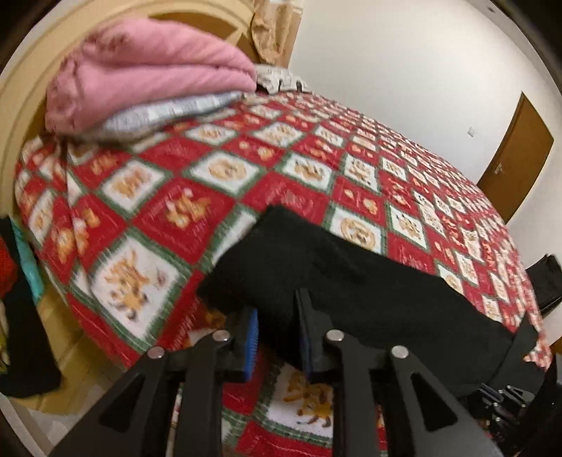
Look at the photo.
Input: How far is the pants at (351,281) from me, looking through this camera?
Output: The camera is 18.4 centimetres from the pants at (351,281).
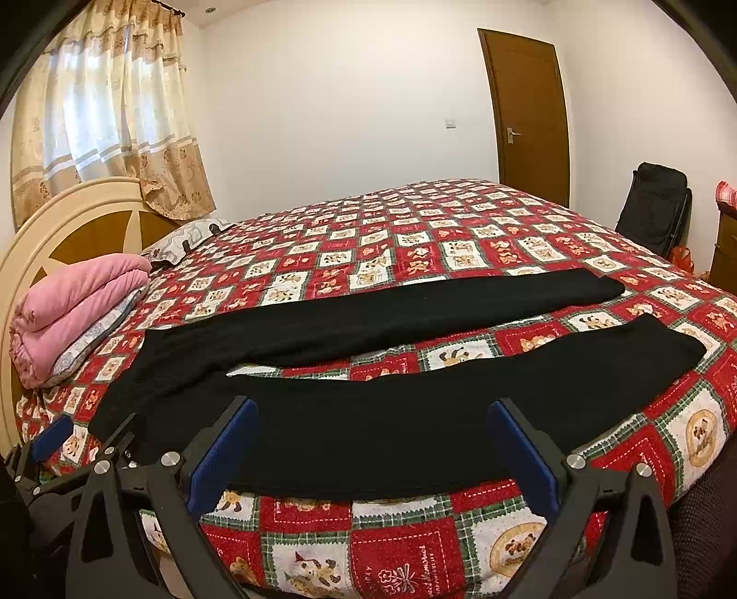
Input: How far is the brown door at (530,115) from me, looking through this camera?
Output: The camera is 181.2 centimetres from the brown door at (530,115).
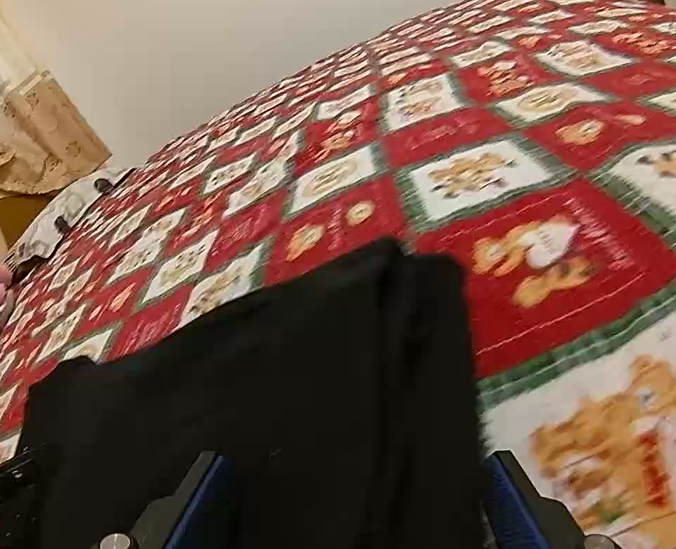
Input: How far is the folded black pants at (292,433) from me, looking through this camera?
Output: The camera is 12.7 centimetres from the folded black pants at (292,433).
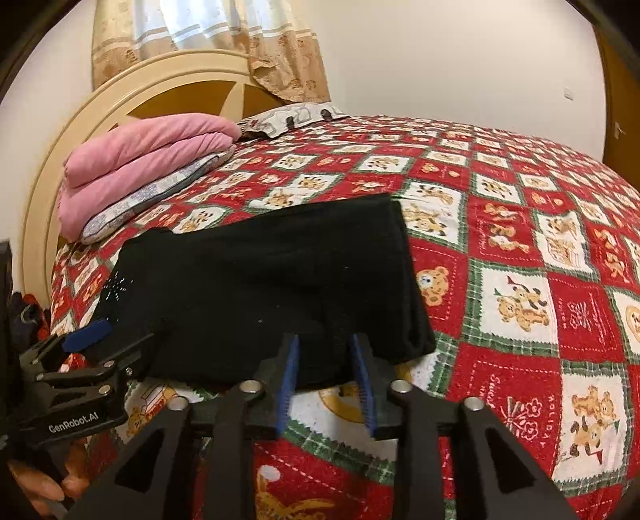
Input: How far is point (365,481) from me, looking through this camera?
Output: The camera is 8.1 centimetres from point (365,481).
